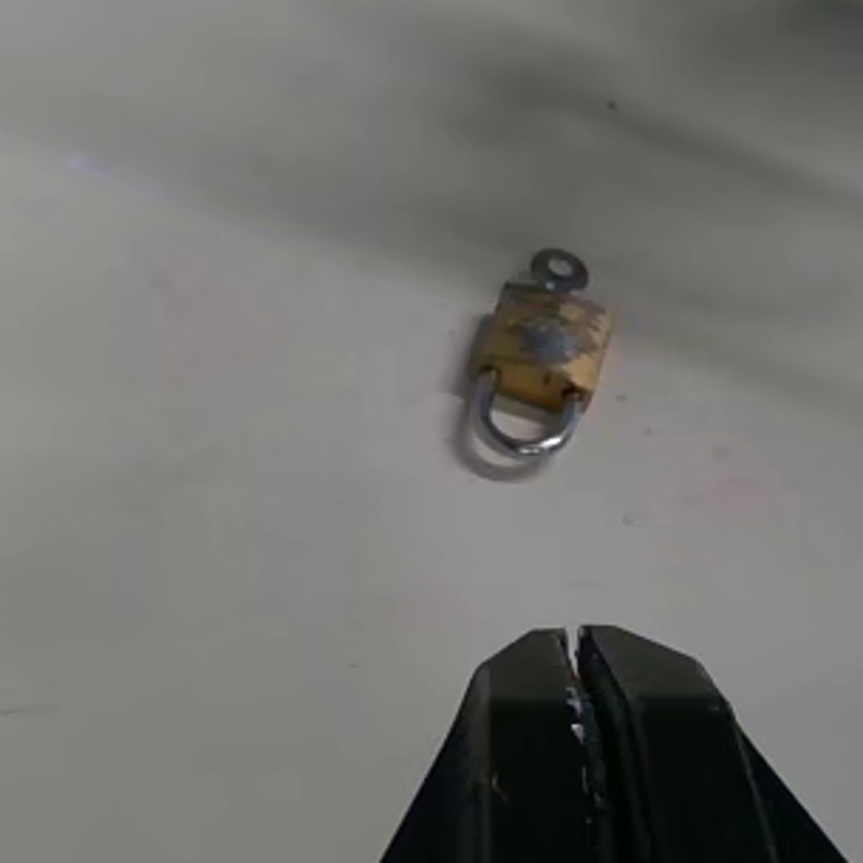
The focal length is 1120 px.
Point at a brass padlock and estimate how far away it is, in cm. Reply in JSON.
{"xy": [541, 349], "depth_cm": 20.5}
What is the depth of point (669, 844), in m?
0.066
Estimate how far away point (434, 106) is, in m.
0.254
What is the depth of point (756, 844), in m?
0.067
